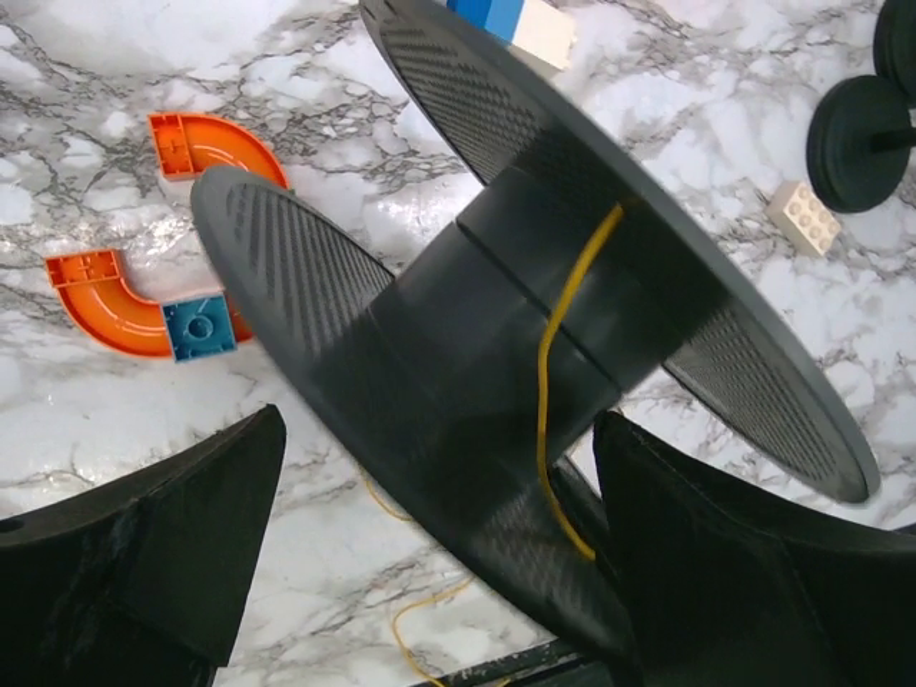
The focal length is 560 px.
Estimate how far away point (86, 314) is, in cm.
29.8
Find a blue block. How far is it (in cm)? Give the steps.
Pixel: (198, 322)
Opposite edges: (192, 299), (205, 355)
Span in pixels = sqrt((205 - 192)**2 + (355 - 299)**2) = 57 px
Actual span ~ 3.0 cm
Depth = focal length * actual span / span in pixels = 560 * 3.0 / 57 = 29.5 cm
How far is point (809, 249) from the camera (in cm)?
48.1
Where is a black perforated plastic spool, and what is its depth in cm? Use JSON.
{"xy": [530, 136], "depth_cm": 11.7}
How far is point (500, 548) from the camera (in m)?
0.108
